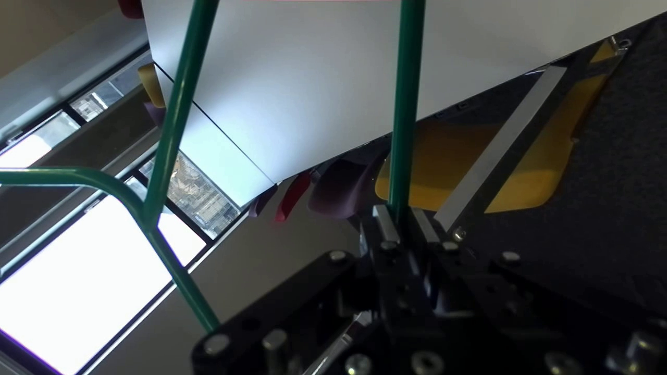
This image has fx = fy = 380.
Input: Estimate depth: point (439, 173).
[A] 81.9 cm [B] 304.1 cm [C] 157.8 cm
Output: [A]
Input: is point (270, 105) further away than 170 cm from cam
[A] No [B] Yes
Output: [A]
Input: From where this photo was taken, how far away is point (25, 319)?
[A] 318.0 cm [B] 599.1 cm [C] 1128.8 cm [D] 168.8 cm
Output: [A]
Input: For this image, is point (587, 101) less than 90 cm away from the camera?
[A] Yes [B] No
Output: [A]
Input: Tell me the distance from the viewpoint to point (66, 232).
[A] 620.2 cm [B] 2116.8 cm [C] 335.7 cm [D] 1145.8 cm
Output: [C]
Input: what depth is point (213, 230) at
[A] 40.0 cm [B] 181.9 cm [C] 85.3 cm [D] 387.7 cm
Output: [D]
